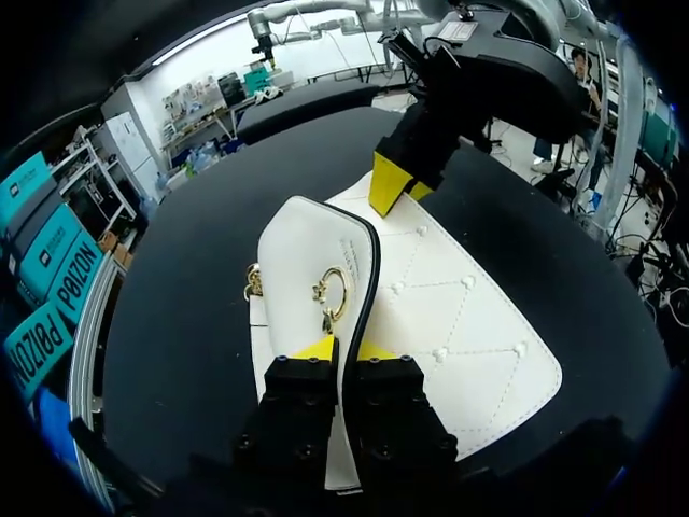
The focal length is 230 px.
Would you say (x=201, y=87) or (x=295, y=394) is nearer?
(x=295, y=394)

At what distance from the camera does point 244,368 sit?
0.156 m

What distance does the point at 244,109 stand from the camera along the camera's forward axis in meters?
3.426

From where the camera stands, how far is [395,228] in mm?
147

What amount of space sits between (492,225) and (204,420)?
0.321m

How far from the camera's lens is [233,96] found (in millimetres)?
3170

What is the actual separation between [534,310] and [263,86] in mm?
4845

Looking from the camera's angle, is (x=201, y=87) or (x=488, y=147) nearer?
(x=488, y=147)

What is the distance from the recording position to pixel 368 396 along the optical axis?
70 millimetres

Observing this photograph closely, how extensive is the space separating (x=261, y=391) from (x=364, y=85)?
3.986 ft

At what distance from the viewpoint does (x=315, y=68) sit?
332.9 centimetres

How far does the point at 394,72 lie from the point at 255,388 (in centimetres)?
565.9

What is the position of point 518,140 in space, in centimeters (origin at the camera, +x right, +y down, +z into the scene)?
(198.6, -131.9, 177.2)

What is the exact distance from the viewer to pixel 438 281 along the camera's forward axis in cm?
11.8

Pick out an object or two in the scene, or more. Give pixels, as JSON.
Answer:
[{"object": "gold ring clasp", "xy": [331, 294]}]

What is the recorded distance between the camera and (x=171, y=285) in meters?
0.248

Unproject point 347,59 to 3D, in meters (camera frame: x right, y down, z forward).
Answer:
(0.066, -3.947, 3.314)

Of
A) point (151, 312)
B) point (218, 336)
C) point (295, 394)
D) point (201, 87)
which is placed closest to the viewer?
point (295, 394)
